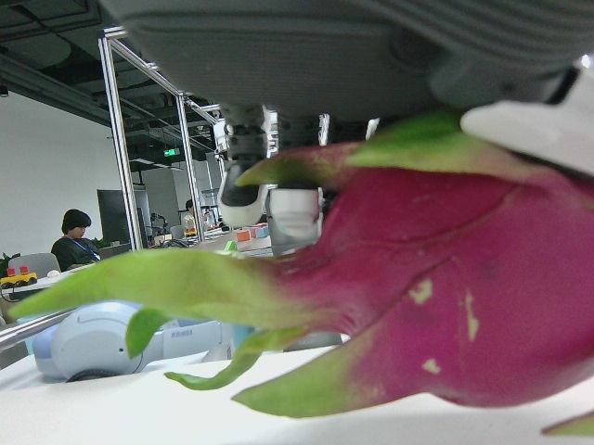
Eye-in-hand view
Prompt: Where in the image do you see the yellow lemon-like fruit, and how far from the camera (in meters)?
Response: I can't answer that: there isn't a yellow lemon-like fruit in the photo.

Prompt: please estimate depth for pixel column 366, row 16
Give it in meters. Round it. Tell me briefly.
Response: I'd estimate 0.07m.

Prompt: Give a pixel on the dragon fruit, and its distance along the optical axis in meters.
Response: column 445, row 297, 0.10m

